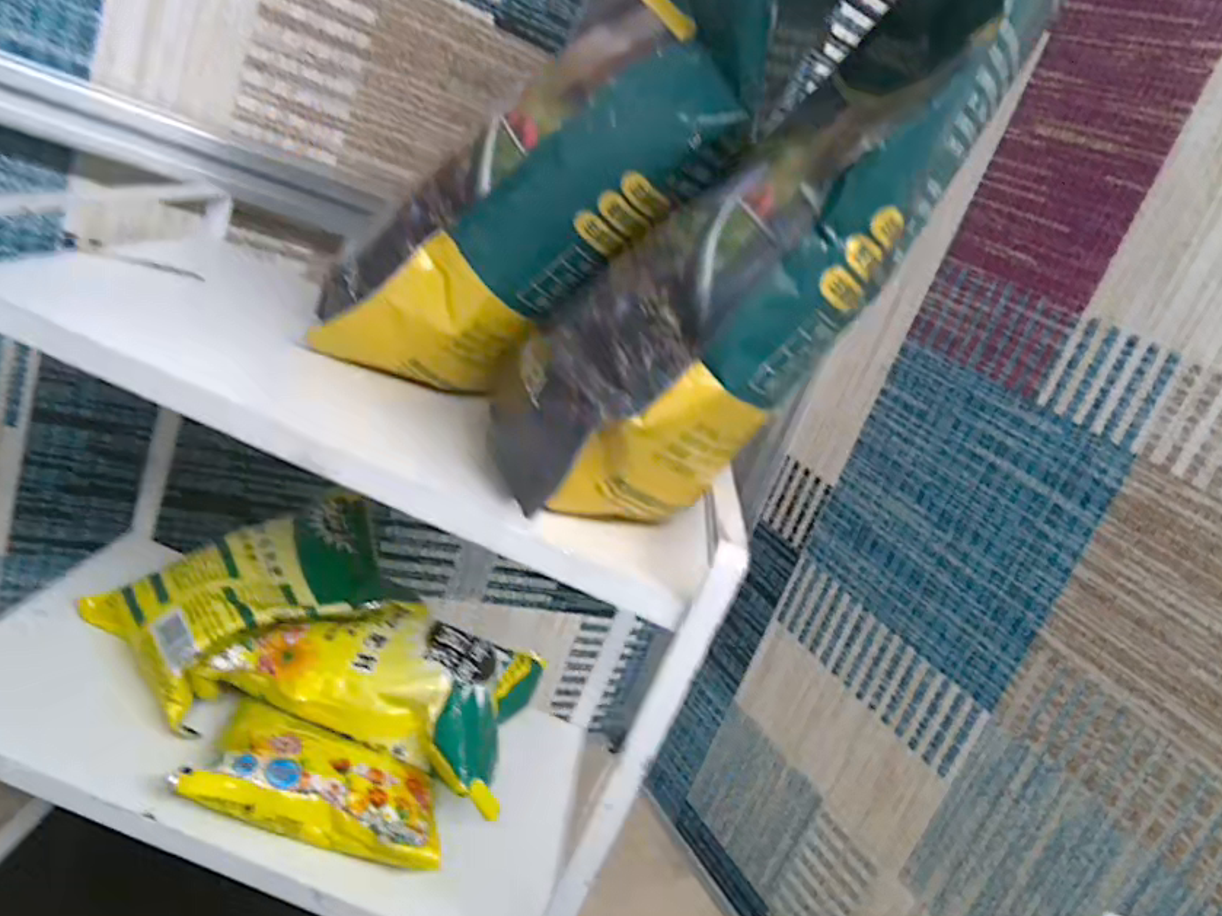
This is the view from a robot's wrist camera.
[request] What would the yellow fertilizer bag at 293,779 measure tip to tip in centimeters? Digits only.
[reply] 9.8
